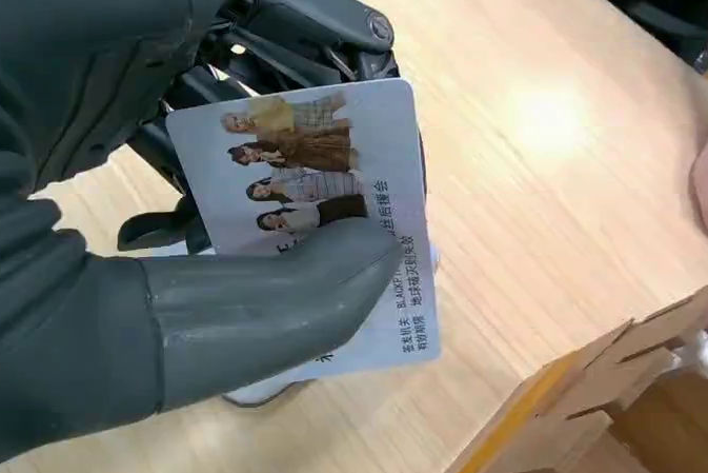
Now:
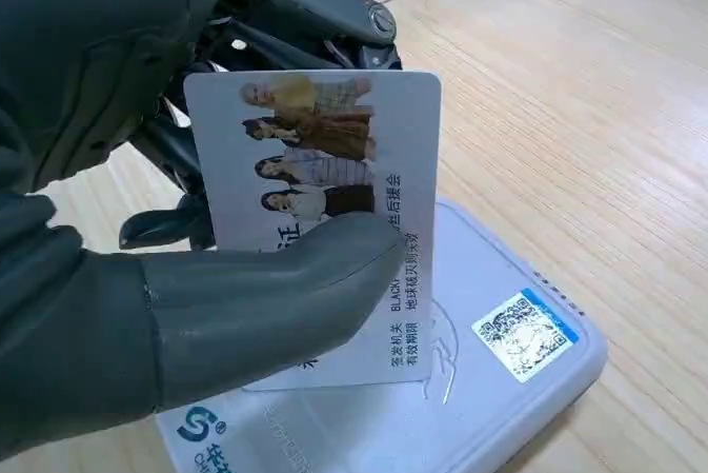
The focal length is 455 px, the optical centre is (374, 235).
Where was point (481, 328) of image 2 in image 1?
hidden
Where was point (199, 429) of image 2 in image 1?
hidden
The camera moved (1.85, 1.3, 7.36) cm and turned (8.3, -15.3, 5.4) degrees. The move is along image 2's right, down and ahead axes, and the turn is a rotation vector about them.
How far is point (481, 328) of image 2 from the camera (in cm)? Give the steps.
Same point in image 1: hidden, so can't triangulate
Estimated depth ~ 17.4 cm
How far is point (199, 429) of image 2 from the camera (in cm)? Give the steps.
Same point in image 1: hidden, so can't triangulate
Estimated depth ~ 15.2 cm
